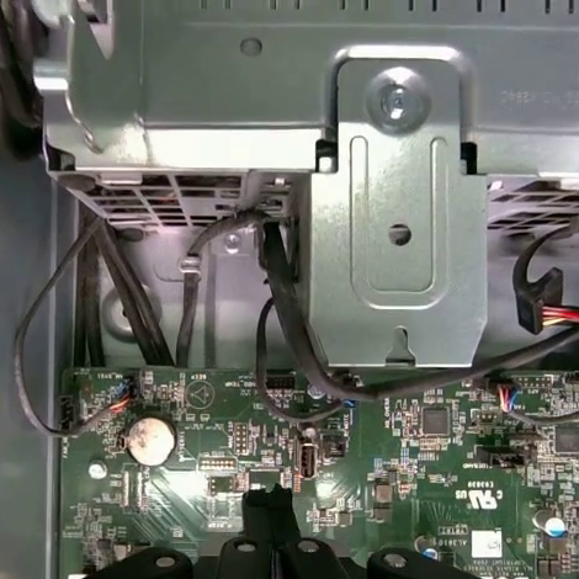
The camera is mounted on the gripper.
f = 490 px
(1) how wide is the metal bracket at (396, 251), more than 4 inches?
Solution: No.
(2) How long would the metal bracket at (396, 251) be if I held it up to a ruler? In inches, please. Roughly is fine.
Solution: 3 inches end to end.
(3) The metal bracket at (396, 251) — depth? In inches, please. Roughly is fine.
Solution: About 5 inches from the camera.
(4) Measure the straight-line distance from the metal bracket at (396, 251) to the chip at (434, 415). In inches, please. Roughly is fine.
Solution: ~4 inches
